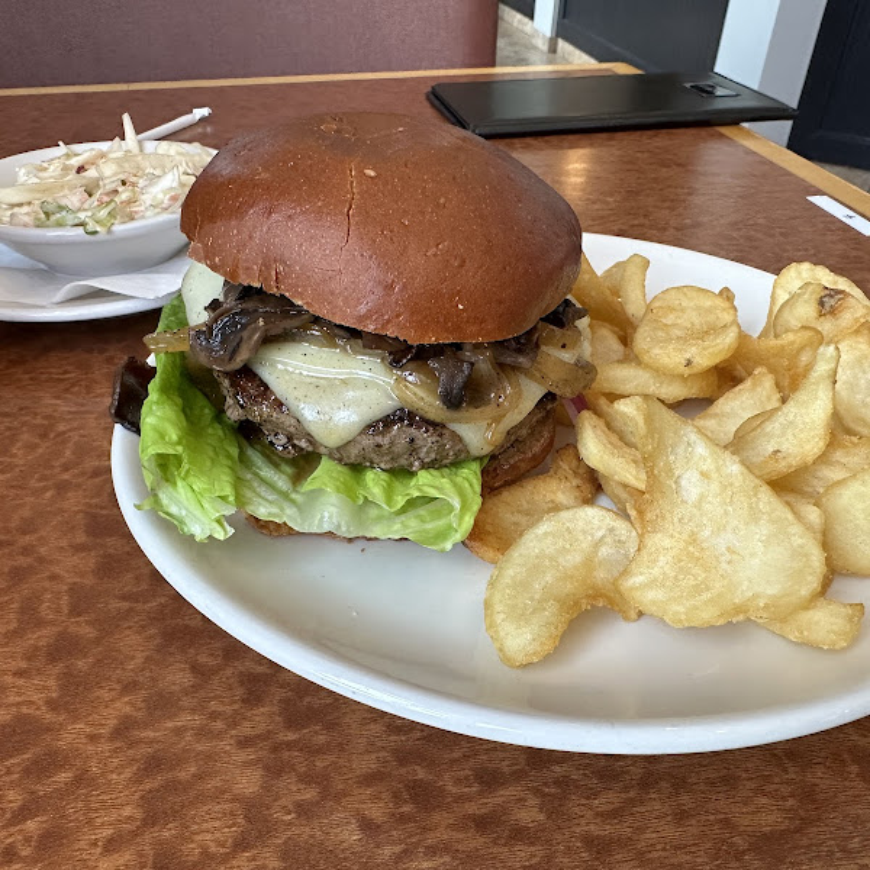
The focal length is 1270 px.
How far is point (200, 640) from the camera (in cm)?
33.6
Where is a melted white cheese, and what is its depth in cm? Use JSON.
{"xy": [332, 380], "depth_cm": 35.9}
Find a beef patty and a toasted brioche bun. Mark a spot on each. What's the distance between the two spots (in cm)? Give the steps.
Beef patty: at (370, 442), depth ≈ 36.0 cm
Toasted brioche bun: at (387, 226), depth ≈ 33.9 cm
Offset in the image plane ≈ 5.8 cm
Depth offset = 36.0 - 33.9 = 2.1 cm
Distance = √(offset in the image plane² + depth offset²) = √(5.8² + 2.1²) = 6.2 cm
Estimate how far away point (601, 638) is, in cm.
33.5
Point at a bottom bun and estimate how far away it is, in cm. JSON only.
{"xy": [492, 470], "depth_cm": 38.5}
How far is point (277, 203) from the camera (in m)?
0.348
